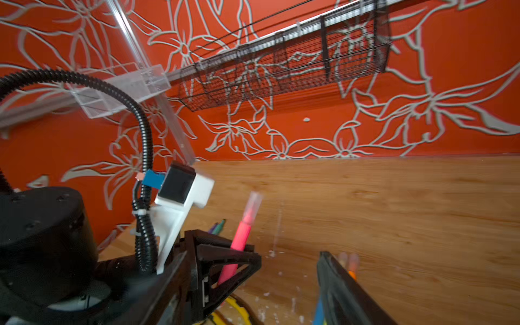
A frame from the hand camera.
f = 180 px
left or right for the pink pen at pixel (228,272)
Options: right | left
left
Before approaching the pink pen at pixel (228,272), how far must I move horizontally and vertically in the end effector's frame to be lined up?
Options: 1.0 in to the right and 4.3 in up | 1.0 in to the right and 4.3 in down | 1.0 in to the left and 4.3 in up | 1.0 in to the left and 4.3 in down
1.0 in to the left and 4.3 in down
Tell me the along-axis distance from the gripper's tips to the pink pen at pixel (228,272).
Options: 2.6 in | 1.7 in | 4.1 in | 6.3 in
2.6 in
